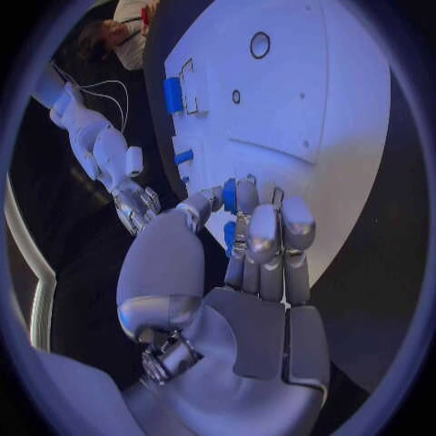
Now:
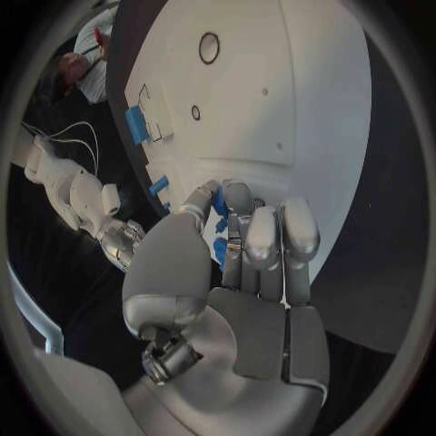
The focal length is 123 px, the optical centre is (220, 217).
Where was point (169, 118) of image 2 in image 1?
[207, 96]
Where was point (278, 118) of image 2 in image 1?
[309, 120]
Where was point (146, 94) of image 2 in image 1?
[190, 68]
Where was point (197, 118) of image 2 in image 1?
[237, 102]
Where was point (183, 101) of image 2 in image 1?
[226, 83]
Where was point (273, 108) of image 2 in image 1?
[307, 111]
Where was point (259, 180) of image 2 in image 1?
[283, 171]
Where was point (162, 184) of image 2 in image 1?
[186, 157]
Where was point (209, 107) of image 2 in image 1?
[250, 95]
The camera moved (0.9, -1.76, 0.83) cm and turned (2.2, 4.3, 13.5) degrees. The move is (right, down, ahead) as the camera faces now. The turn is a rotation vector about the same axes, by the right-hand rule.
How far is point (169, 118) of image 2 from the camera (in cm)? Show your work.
Match in image 1: (207, 96)
Lens distortion: too large to triangulate
Depth by eye ≈ 14.0 cm
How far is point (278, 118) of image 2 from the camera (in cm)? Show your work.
Match in image 1: (309, 120)
Lens distortion: too large to triangulate
Depth by eye ≈ 6.7 cm
